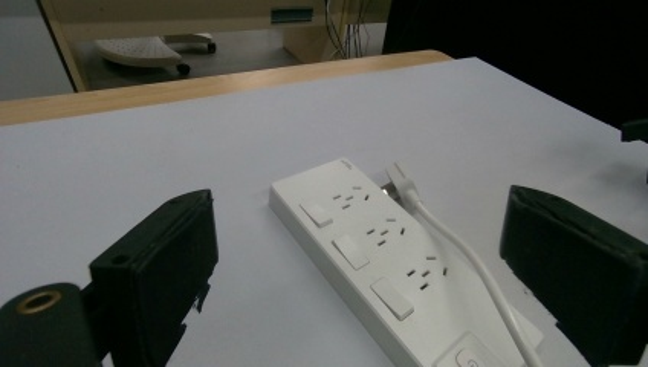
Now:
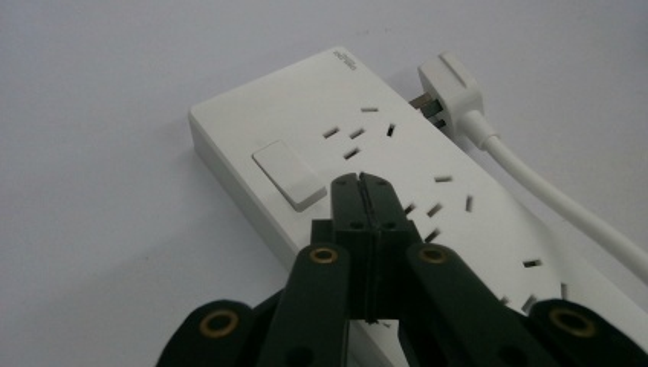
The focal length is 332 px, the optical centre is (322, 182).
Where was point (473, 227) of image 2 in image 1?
[402, 241]
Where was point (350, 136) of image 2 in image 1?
[346, 199]
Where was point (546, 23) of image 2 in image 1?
[477, 145]
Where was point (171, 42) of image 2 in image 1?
[256, 153]
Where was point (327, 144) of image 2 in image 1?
[334, 202]
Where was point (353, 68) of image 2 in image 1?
[350, 168]
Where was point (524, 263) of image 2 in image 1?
[427, 258]
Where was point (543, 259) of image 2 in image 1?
[437, 257]
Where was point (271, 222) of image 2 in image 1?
[307, 232]
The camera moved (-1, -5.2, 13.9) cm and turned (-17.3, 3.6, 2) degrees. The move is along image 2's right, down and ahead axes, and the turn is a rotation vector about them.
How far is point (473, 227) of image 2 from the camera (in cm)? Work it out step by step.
Match in image 1: (402, 241)
Lens distortion: small
Corrected for the turn = (402, 241) rotated by (17.3, -3.6, -2) degrees = (380, 137)
Shift in x = 380 - 473 = -93 px
Pixels from centre = 380 - 322 = 58 px
Depth = (focal length * move right - pixels from centre * move ahead) / shift = (332 * (-1) - 58 * 13.9) / (-93) = (-332 - 806.2) / (-93) = -1138.2 / (-93) = 12.2 cm
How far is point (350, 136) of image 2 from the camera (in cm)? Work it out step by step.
Match in image 1: (346, 199)
Lens distortion: small
Corrected for the turn = (346, 199) rotated by (17.3, -3.6, -2) degrees = (324, 97)
Shift in y = 97 - 136 = -39 px
Pixels from centre = 97 - 182 = -85 px
Depth = (focal length * move down - pixels from centre * move ahead) / shift = (332 * (-5.2) - (-85) * 13.9) / (-39) = (-1726.4 - (-1181.5)) / (-39) = -544.9 / (-39) = 14.0 cm
